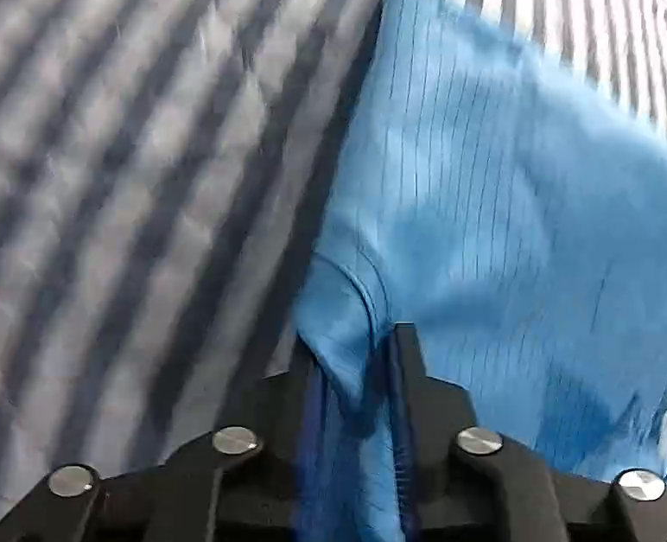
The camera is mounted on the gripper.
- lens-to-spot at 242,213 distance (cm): 17
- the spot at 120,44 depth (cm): 16
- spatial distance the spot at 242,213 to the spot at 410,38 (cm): 9
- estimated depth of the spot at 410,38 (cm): 18
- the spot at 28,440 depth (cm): 13
